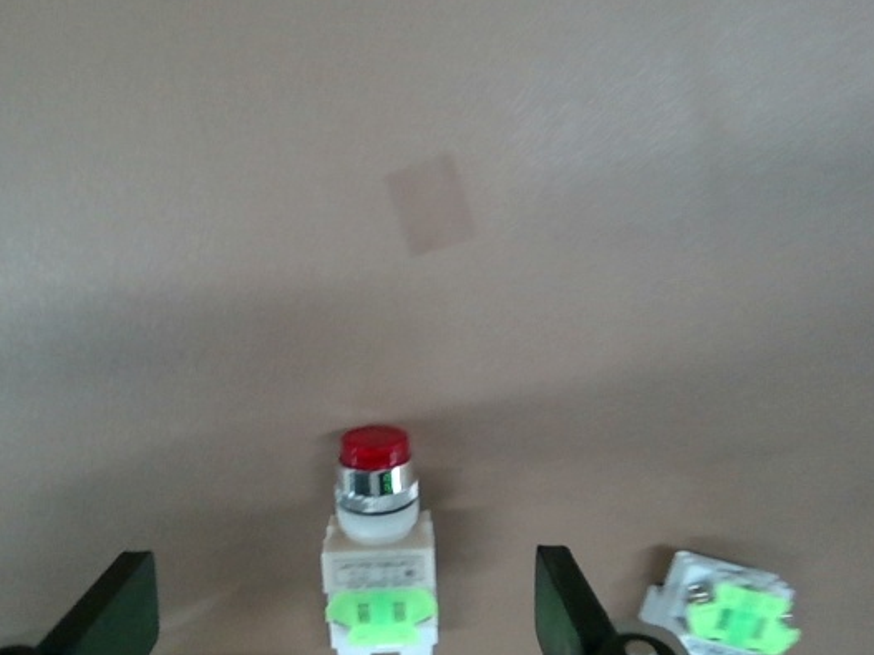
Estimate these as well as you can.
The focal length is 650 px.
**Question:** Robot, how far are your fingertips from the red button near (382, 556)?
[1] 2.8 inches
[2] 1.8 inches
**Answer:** 2

